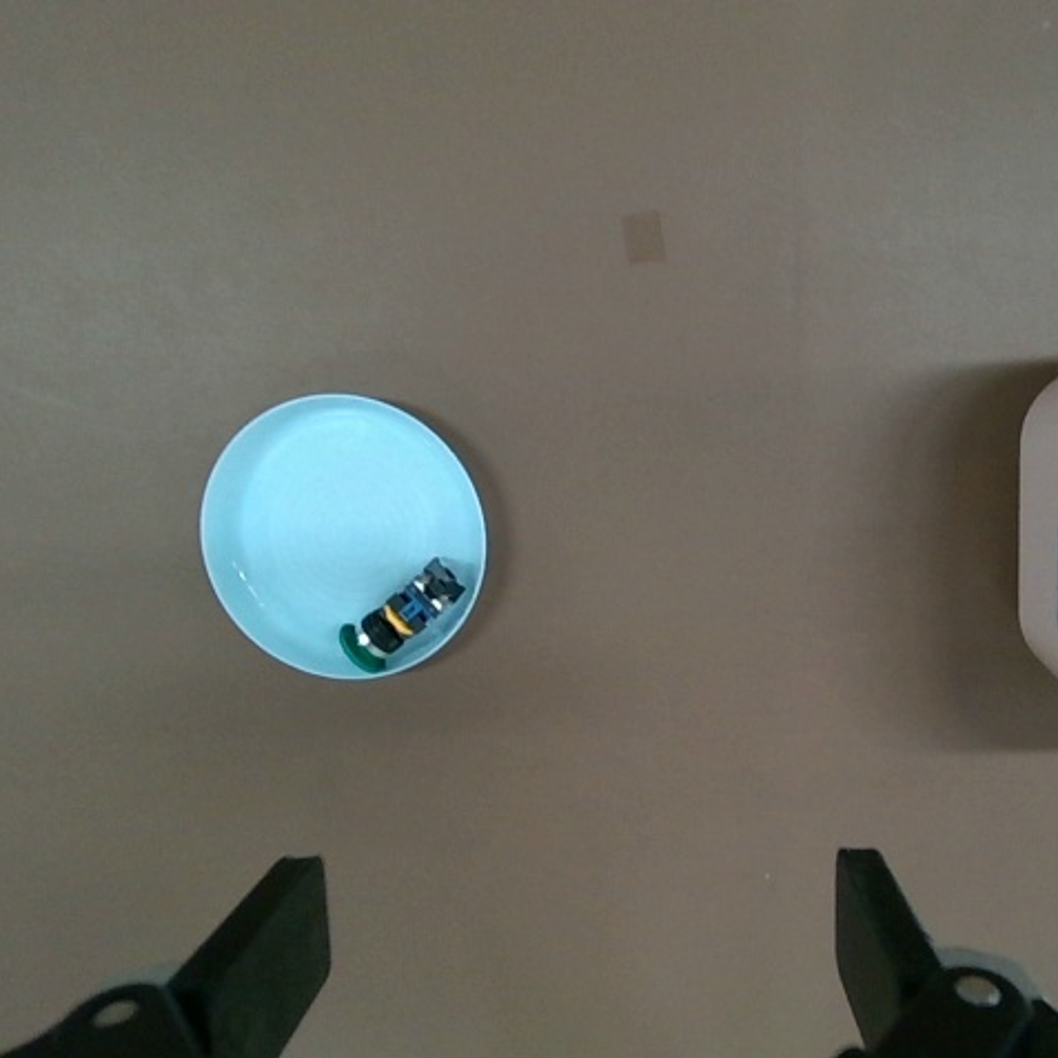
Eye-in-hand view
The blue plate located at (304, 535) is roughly 19 centimetres across.
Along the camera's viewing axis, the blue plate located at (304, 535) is 56 centimetres out.
